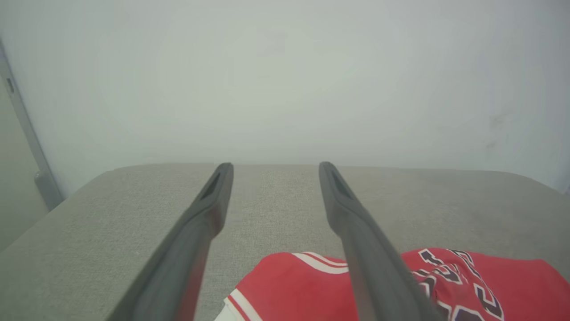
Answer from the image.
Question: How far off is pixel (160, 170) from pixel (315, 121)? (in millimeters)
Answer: Estimated: 424 mm.

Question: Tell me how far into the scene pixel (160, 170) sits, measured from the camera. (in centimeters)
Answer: Approximately 47.0 cm.

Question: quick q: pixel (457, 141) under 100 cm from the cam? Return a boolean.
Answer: true

